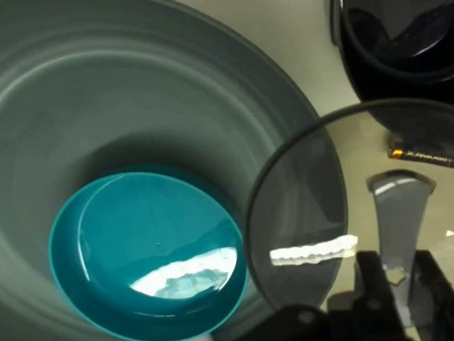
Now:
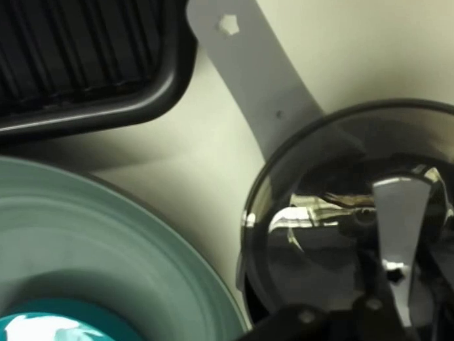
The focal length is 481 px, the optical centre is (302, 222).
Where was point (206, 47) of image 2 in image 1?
out of view
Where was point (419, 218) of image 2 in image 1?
moved
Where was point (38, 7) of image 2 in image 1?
out of view
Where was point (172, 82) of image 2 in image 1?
out of view
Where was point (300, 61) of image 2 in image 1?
out of view
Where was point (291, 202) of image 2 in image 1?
out of view
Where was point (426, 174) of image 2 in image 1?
moved
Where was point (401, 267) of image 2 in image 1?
moved
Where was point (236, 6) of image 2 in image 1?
out of view
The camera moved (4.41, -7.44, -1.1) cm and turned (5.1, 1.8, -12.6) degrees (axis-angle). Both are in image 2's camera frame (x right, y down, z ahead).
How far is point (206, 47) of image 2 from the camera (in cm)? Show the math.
Match in image 1: out of view, so can't triangulate
Depth by eye ≈ 15.9 cm
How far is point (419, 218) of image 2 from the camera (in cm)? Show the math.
Match in image 1: it moved, so can't triangulate
Depth by eye ≈ 15.9 cm
